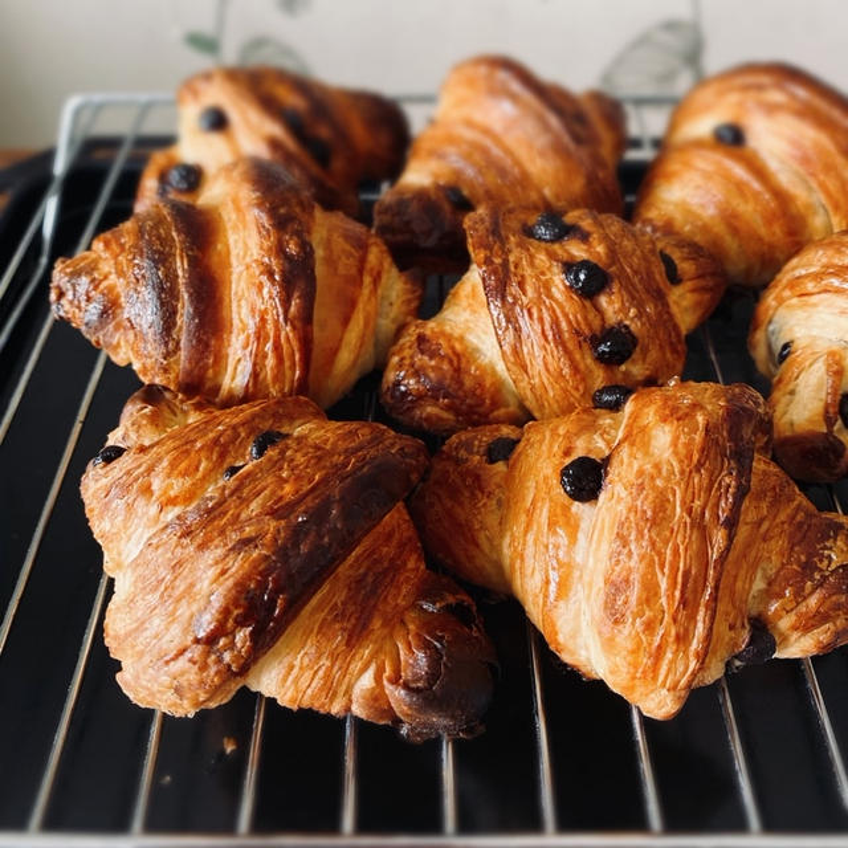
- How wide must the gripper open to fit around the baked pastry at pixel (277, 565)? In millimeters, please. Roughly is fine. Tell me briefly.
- Just about 80 mm.
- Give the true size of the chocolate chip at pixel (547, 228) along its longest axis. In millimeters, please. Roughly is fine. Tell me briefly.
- About 12 mm.
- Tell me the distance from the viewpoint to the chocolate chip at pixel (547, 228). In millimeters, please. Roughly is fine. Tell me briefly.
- Somewhere near 432 mm.
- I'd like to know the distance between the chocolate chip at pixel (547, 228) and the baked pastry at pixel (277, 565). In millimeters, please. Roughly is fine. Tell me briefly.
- Around 132 mm.
